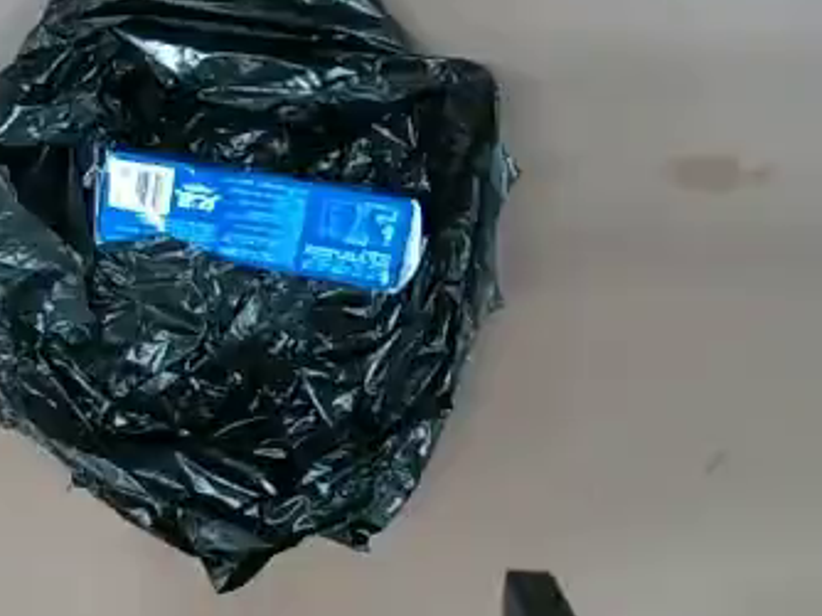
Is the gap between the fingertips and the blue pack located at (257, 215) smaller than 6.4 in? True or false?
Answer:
false
